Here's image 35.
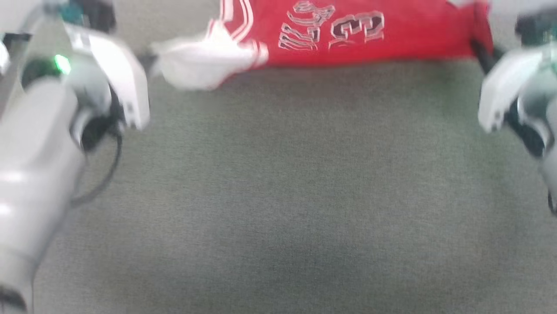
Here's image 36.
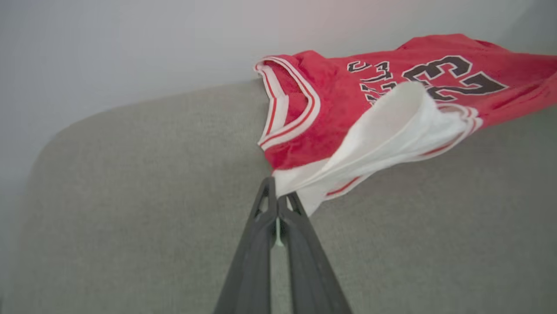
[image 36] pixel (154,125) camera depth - 29.3 cm
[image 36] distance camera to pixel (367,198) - 22.9 cm
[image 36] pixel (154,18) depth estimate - 31.9 cm
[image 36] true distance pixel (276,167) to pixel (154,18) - 30.0 cm
